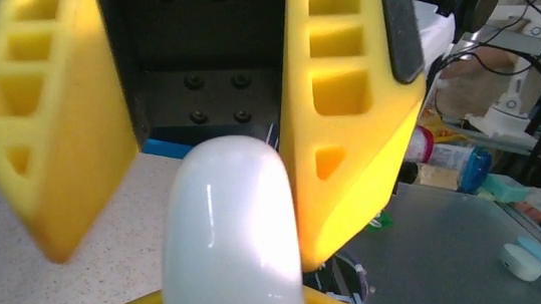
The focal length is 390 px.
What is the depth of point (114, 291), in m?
0.393
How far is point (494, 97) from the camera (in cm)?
120.3
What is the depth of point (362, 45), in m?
0.078
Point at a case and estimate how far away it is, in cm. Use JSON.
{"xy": [232, 259], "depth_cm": 5.3}
